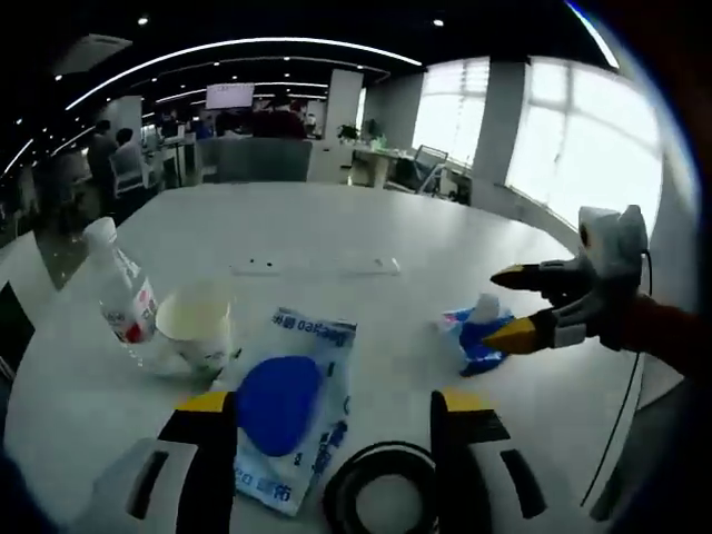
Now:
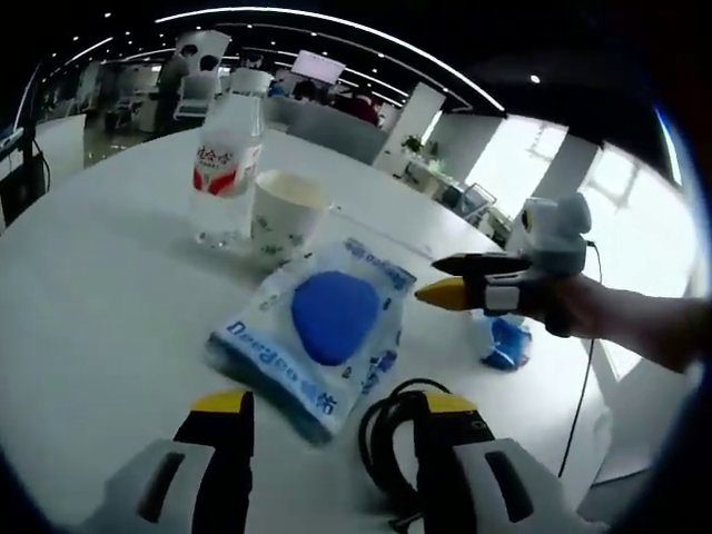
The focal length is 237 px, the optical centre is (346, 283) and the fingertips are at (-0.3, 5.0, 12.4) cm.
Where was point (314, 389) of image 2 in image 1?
[271, 482]
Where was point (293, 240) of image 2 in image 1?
[213, 357]
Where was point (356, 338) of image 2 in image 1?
[302, 421]
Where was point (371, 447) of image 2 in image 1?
[343, 510]
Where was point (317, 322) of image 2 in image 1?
[262, 419]
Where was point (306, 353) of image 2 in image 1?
[258, 451]
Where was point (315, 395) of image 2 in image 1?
[272, 487]
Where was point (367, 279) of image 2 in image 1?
[303, 352]
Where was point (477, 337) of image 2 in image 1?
[450, 353]
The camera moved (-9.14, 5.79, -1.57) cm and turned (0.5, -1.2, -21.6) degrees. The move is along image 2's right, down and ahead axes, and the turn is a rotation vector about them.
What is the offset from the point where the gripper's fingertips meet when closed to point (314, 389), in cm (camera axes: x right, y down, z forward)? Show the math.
In image 1: (271, 482)
Lens distortion: too large to triangulate
Depth by eye ≈ 14.9 cm
Right of the camera ≈ -2.1 cm
Down from the camera ≈ 7.2 cm
From the fingertips = (right, down, depth) - fingertips = (-2.1, 7.2, 14.9) - (-0.3, 5.0, 12.4) = (-1.8, 2.2, 2.5) cm
Between the fingers? no
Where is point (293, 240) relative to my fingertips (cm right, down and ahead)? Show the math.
In image 1: (213, 357)
Lens distortion: too large to triangulate
Depth by eye ≈ 20.9 cm
Right of the camera = (x - centre x) × depth / focal length = (293 - 346) × 20.9 / 237 = -4.7 cm
Down from the camera = (y - centre y) × depth / focal length = (240 - 283) × 20.9 / 237 = -3.8 cm
From the fingertips = (right, down, depth) - fingertips = (-4.7, -3.8, 20.9) - (-0.3, 5.0, 12.4) = (-4.4, -8.8, 8.5) cm
Between the fingers? no
